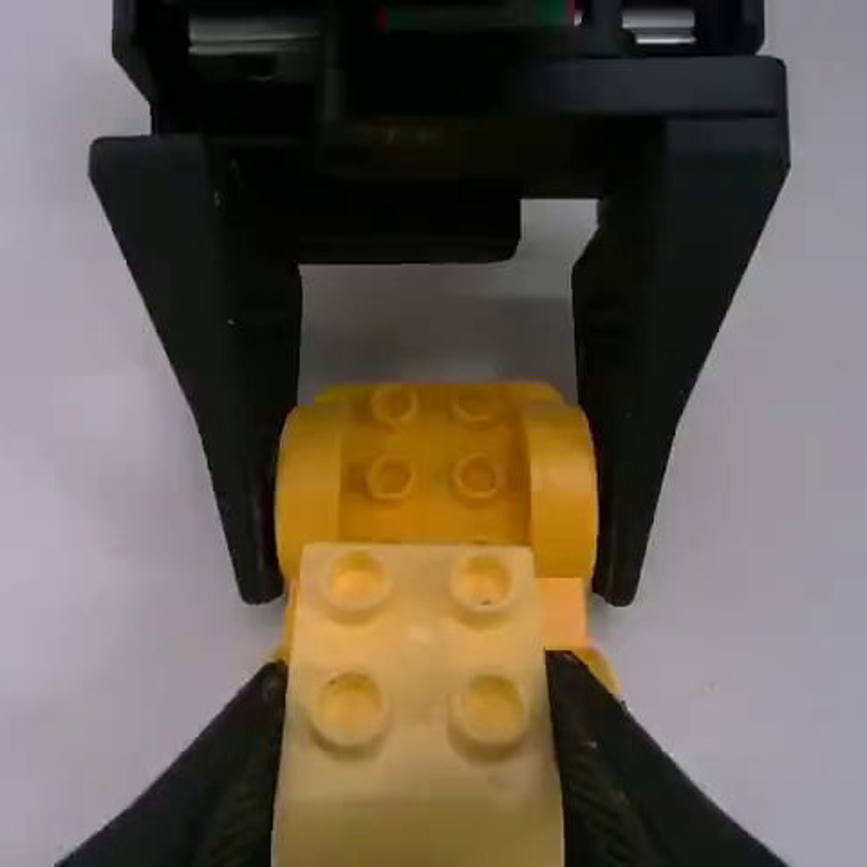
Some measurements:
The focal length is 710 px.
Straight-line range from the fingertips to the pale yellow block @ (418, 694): 11 millimeters.
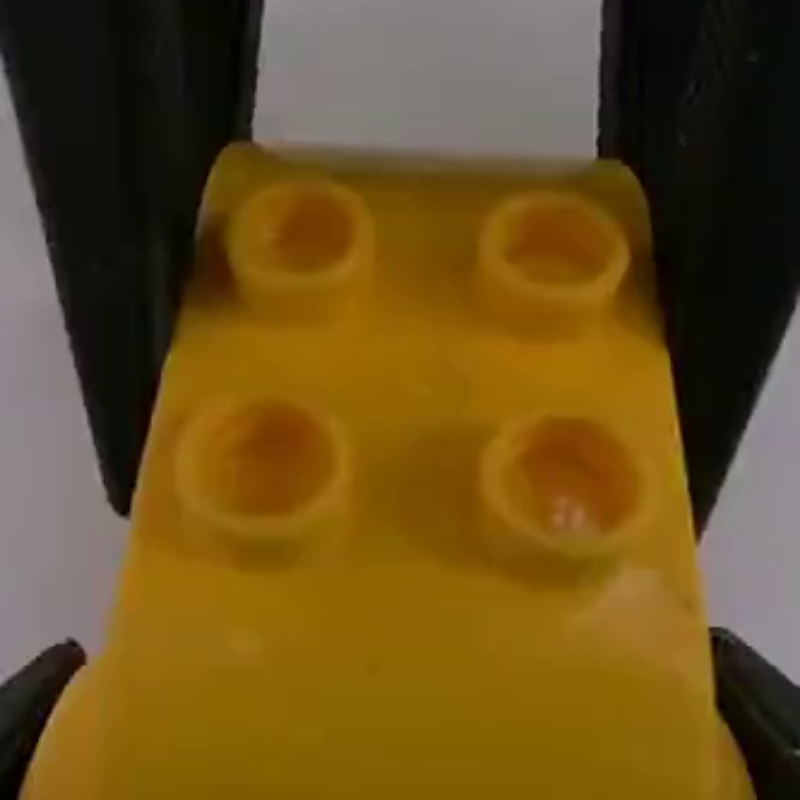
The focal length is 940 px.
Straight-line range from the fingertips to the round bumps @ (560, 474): 48 millimeters.
